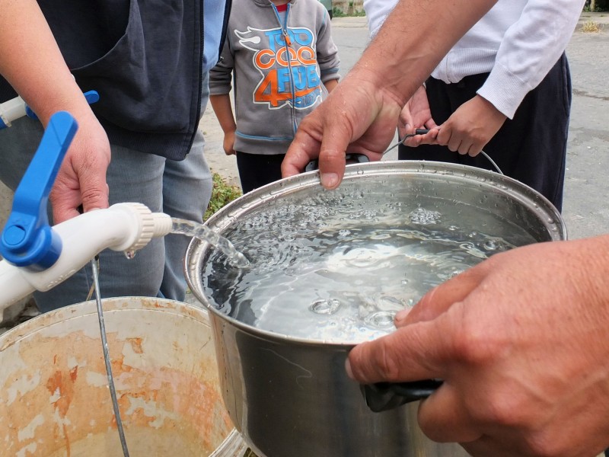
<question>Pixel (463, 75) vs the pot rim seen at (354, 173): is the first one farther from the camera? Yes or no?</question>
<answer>yes</answer>
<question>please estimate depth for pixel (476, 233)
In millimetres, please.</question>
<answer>643 millimetres</answer>
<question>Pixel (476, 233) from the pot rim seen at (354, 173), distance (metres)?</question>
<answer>0.113 metres</answer>
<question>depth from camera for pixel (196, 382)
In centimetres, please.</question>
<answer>79.6 centimetres</answer>
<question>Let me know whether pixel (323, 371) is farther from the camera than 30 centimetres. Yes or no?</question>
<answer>yes</answer>
